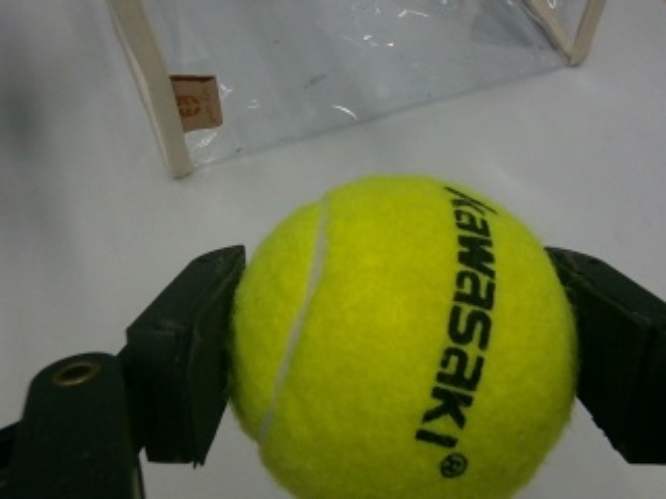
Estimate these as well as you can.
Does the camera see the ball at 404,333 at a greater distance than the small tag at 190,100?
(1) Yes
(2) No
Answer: 2
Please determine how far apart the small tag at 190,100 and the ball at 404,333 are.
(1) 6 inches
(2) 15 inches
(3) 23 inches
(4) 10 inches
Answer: 1
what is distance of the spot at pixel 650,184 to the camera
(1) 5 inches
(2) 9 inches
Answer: 2
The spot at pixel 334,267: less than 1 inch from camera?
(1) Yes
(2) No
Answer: 2
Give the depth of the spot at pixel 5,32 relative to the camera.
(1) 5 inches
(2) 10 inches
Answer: 2
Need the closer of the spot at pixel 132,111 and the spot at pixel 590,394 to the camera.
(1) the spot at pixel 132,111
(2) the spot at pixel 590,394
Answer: 2
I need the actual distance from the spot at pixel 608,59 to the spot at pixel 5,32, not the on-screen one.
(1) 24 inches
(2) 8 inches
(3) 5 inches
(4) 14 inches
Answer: 4
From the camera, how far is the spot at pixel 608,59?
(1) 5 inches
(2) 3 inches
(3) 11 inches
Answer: 3
